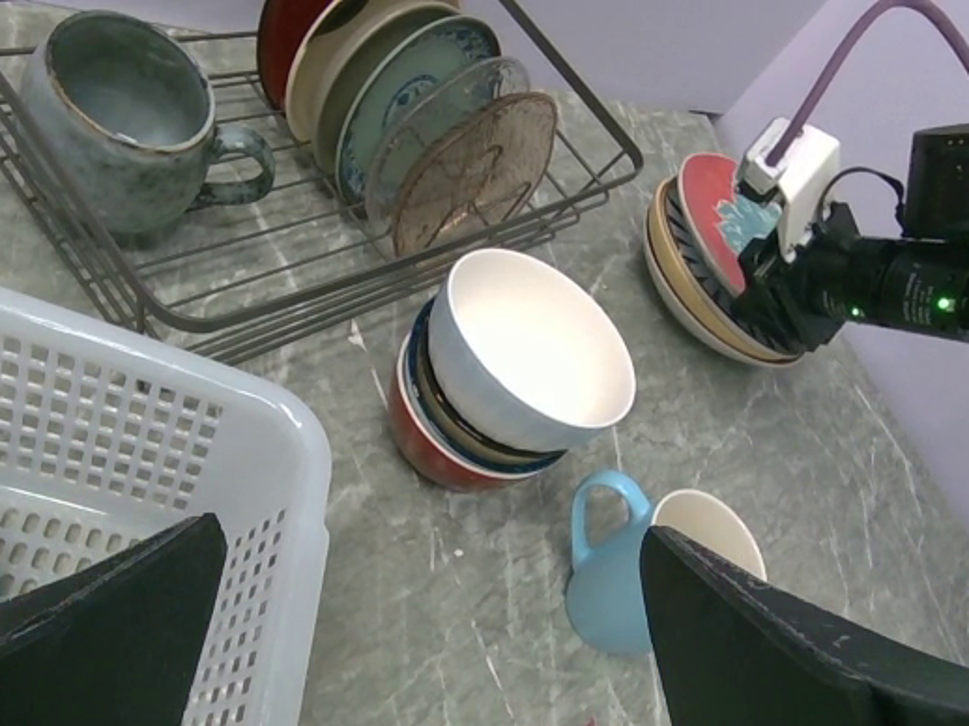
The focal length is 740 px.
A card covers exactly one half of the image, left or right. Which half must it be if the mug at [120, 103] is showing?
Right
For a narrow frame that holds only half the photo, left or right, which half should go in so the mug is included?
Left
